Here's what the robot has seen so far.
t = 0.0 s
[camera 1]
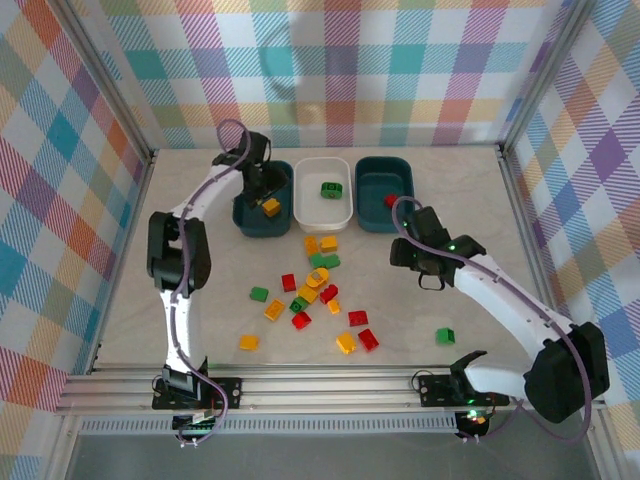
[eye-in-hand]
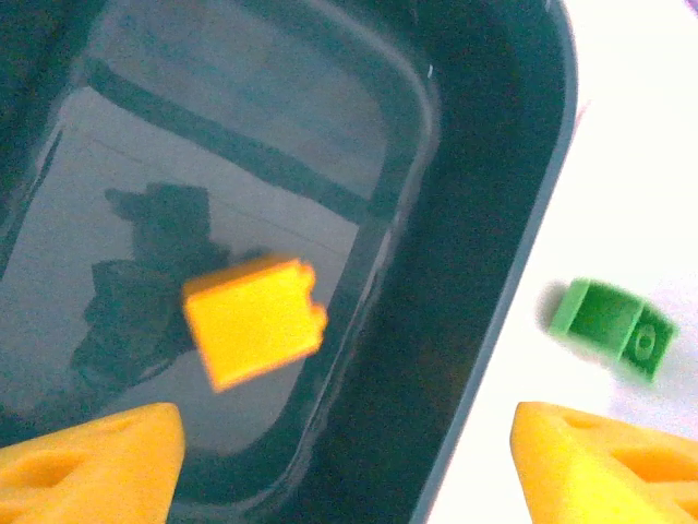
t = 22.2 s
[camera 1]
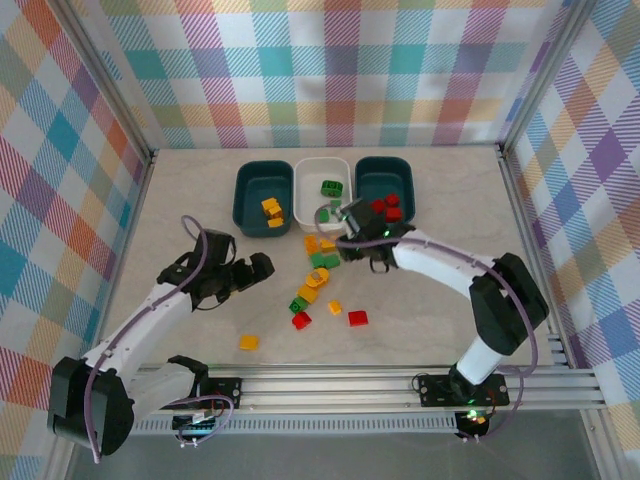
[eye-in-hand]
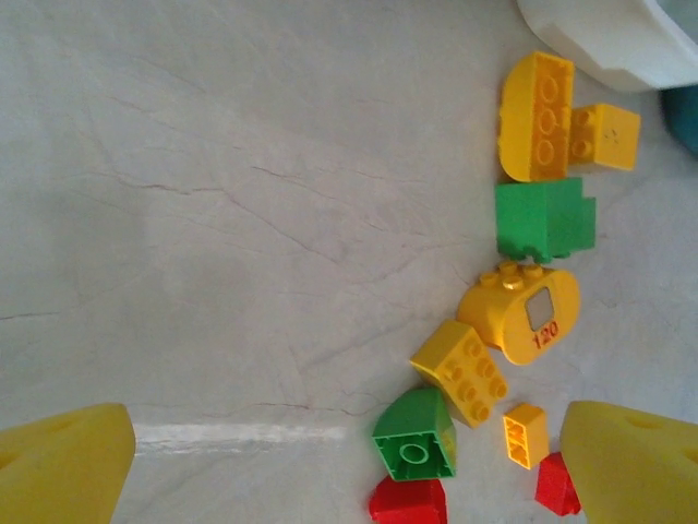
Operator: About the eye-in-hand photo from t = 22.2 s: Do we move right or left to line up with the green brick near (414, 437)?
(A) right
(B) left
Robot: (A)
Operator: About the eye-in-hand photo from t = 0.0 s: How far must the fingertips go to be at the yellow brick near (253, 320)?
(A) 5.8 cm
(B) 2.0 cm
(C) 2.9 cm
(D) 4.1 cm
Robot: (A)
